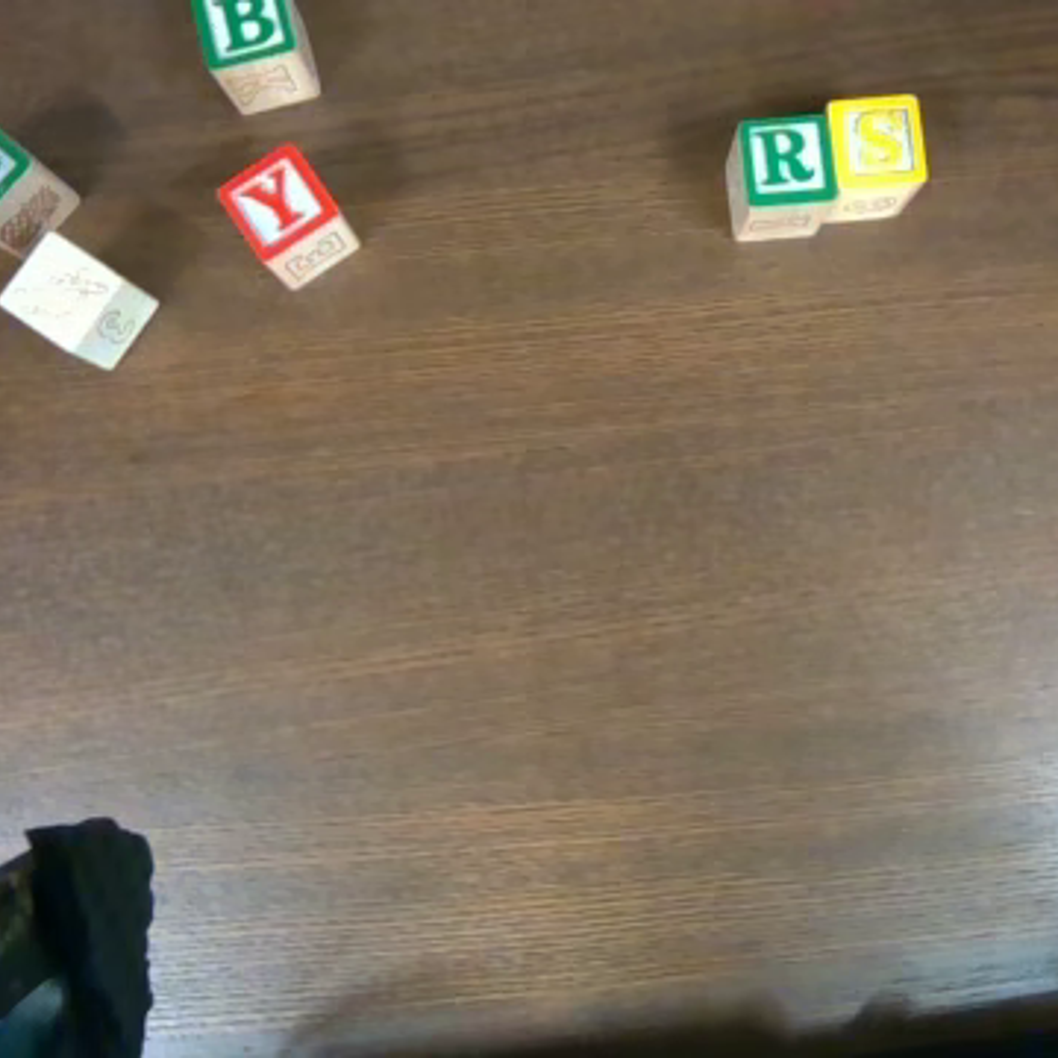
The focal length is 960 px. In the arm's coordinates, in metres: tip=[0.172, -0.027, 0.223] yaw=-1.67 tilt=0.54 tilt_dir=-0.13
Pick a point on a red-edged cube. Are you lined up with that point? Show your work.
Red-edged cube: at (277, 201)
Spot straight below the gripper: (608, 683)
Offset right in the picture ~ -0.108 m
Offset up in the picture ~ 0.156 m
Picture right, in the arm's axes = (cos(yaw), sin(yaw)) = (cos(-1.67), sin(-1.67)) = (-0.099, -0.995)
Picture up, in the arm's axes = (-sin(yaw), cos(yaw)) = (0.995, -0.099)
Move = offset right * picture right + offset up * picture up = -0.108 * (-0.099, -0.995) + 0.156 * (0.995, -0.099) = (0.166, 0.092) m
Goal = tip + move = (0.172, -0.027) + (0.166, 0.092) = (0.338, 0.065) m
Distance to move = sqrt(0.166**2 + 0.092**2) = 0.190 m
Lined up (within 0.02 m)? 0.190 >= 0.02, so no
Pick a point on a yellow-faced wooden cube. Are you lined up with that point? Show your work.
Yellow-faced wooden cube: at (877, 136)
Spot straight below the gripper: (608, 683)
Offset right in the picture ~ 0.088 m
Offset up in the picture ~ 0.181 m
Picture right, in the arm's axes = (cos(yaw), sin(yaw)) = (cos(-1.67), sin(-1.67)) = (-0.099, -0.995)
Picture up, in the arm's axes = (-sin(yaw), cos(yaw)) = (0.995, -0.099)
Move = offset right * picture right + offset up * picture up = 0.088 * (-0.099, -0.995) + 0.181 * (0.995, -0.099) = (0.171, -0.105) m
Goal = tip + move = (0.172, -0.027) + (0.171, -0.105) = (0.343, -0.132) m
Distance to move = sqrt(0.171**2 + (-0.105)**2) = 0.201 m
Lined up (within 0.02 m)? 0.201 >= 0.02, so no
